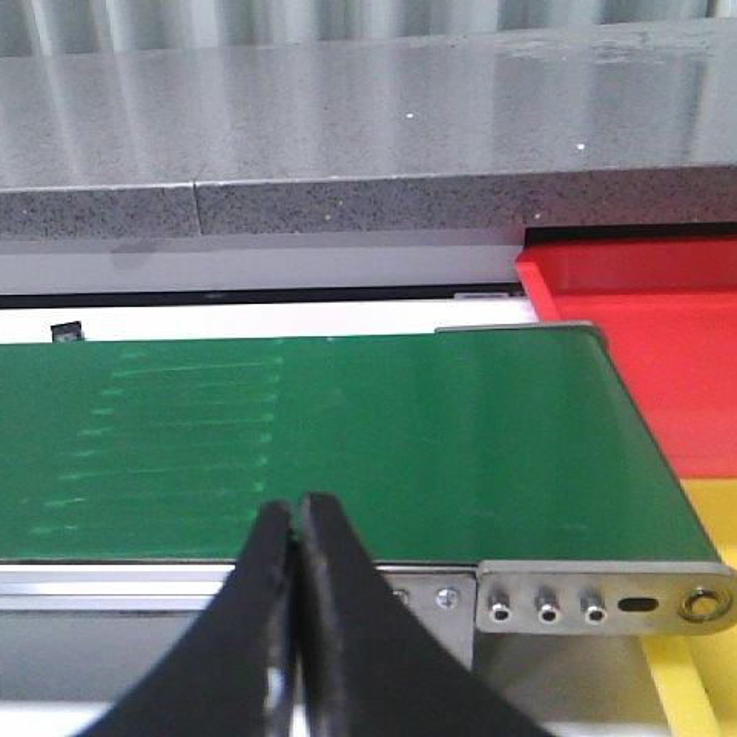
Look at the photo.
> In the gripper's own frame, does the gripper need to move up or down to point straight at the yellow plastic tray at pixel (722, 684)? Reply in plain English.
To aim directly at the yellow plastic tray at pixel (722, 684), the end effector must shift, in its own frame, down.
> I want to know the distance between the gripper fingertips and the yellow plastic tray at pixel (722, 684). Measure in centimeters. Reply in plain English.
The yellow plastic tray at pixel (722, 684) is located 23.0 cm from the end effector's fingertips.
